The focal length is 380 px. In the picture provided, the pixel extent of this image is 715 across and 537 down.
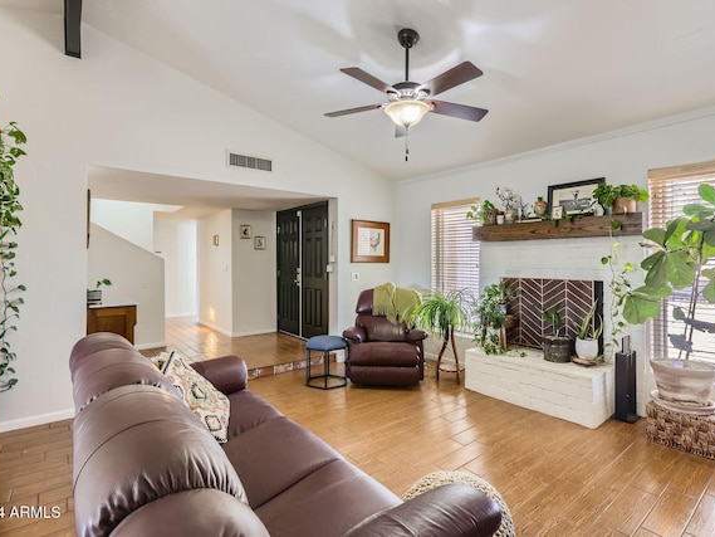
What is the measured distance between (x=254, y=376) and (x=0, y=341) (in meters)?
2.12

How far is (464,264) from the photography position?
182 inches

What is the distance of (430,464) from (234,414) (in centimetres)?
126

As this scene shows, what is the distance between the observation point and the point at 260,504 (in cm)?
140

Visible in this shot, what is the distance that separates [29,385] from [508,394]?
399cm

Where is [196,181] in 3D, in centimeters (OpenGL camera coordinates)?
(-160, 87, -389)

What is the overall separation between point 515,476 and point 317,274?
3675 mm

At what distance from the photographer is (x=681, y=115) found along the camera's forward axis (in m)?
2.86

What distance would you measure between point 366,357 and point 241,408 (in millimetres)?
1779

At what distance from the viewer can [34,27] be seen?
3.10 meters

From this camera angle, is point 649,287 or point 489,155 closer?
point 649,287

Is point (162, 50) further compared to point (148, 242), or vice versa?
point (148, 242)

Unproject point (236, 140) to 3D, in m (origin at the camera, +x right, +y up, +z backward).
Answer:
(-1.24, 1.32, -4.01)

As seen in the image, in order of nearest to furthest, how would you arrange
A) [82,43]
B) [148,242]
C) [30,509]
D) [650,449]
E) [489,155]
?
[30,509] → [650,449] → [82,43] → [489,155] → [148,242]

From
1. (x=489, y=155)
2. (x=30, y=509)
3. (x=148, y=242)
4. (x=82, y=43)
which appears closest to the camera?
(x=30, y=509)

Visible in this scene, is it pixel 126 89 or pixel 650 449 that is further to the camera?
pixel 126 89

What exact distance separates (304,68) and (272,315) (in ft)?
13.7

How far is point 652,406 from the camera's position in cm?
271

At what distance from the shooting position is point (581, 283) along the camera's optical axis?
11.4 feet

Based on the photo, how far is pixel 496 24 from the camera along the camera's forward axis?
2382 millimetres

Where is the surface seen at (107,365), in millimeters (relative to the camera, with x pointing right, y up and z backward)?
(-858, -333, -1351)

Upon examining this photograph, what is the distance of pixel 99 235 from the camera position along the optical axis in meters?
5.24

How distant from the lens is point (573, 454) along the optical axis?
2530 millimetres
